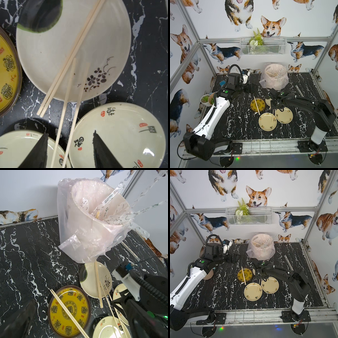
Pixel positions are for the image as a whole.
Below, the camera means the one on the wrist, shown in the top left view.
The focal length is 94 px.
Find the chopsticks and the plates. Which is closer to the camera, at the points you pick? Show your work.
Chopsticks: at (70, 58), depth ≈ 14.1 cm
Plates: at (122, 138), depth ≈ 16.3 cm
Depths: 14.1 < 16.3
Closer to the camera: chopsticks
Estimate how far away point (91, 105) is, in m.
0.159
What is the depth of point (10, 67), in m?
0.147
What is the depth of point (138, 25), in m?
0.137
